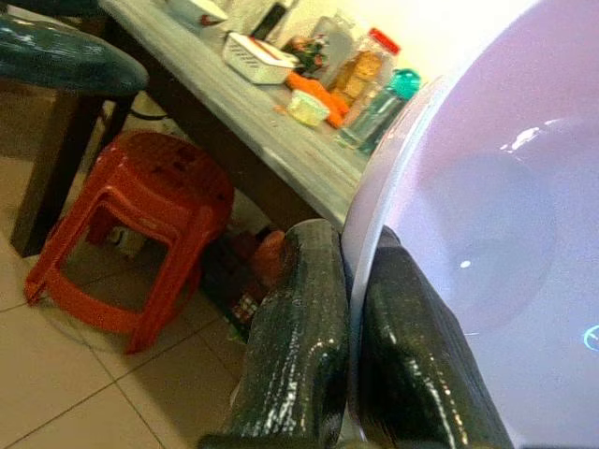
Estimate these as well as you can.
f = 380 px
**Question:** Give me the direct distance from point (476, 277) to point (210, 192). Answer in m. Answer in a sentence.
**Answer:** The direct distance between point (476, 277) and point (210, 192) works out to 0.784 m.

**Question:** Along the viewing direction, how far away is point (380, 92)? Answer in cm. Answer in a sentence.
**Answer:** In this image, the depth of point (380, 92) is roughly 81.9 cm.

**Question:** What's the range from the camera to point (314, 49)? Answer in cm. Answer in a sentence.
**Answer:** The estimated depth of point (314, 49) from the camera is 104.0 cm.

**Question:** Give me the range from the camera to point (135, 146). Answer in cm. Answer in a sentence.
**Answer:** Point (135, 146) is at a depth of 83.4 cm.

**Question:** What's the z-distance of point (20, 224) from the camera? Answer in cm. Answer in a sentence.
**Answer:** Measured from the camera, point (20, 224) is 100.0 cm away.

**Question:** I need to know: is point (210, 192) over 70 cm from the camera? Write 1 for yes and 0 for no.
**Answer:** 1

